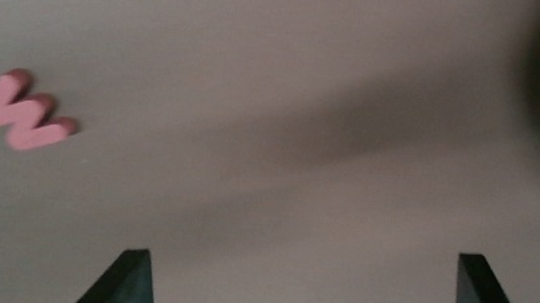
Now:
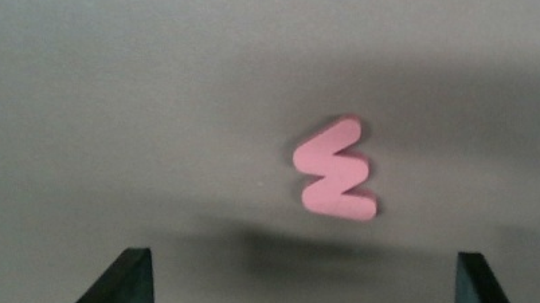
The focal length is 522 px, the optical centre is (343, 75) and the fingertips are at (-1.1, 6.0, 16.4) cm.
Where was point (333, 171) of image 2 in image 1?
[17, 115]
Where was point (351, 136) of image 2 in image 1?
[13, 86]
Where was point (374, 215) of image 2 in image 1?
[69, 133]
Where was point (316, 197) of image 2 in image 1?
[18, 138]
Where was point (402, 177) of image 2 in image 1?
[78, 98]
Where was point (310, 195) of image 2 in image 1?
[13, 138]
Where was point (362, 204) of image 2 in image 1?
[53, 129]
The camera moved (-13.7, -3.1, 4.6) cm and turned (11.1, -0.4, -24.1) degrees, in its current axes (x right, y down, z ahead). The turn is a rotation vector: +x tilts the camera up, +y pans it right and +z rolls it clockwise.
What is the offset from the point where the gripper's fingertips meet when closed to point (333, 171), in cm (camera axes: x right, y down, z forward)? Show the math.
Same point in image 1: (17, 115)
Lens distortion: small
Without the rotation = (17, 115) rotated by (-11.1, 0.4, 24.1) degrees = (11, 77)
Disparity in x = 11 - 333 = -322 px
Pixels from centre = 11 - 343 = -332 px
Depth = (focal length * move right - pixels from centre * move ahead) / disparity = (522 * (-13.7) - (-332) * 4.6) / (-322) = (-7151.4 - (-1527.2)) / (-322) = -5624.2 / (-322) = 17.5 cm
Right of the camera = (x - centre x) * depth / focal length = (333 - 343) * 17.5 / 522 = -0.3 cm
Down from the camera = (y - centre y) * depth / focal length = (171 - 75) * 17.5 / 522 = 3.2 cm
Offset = (right, down, depth) - fingertips = (-0.3, 3.2, 17.5) - (-1.1, 6.0, 16.4) = (0.8, -2.8, 1.1) cm
If I closed now, would that point be between the fingertips? no
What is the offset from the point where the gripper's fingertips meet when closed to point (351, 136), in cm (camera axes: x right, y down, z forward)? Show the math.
Same point in image 1: (13, 86)
Lens distortion: small
Without the rotation = (13, 86) rotated by (-11.1, 0.4, 24.1) degrees = (22, 50)
Disparity in x = 22 - 351 = -329 px
Pixels from centre = 22 - 343 = -321 px
Depth = (focal length * move right - pixels from centre * move ahead) / disparity = (522 * (-13.7) - (-321) * 4.6) / (-329) = (-7151.4 - (-1476.6)) / (-329) = -5674.8 / (-329) = 17.2 cm
Right of the camera = (x - centre x) * depth / focal length = (351 - 343) * 17.2 / 522 = 0.3 cm
Down from the camera = (y - centre y) * depth / focal length = (136 - 75) * 17.2 / 522 = 2.0 cm
Offset = (right, down, depth) - fingertips = (0.3, 2.0, 17.2) - (-1.1, 6.0, 16.4) = (1.4, -4.0, 0.8) cm
If I closed now, would that point be between the fingertips? no
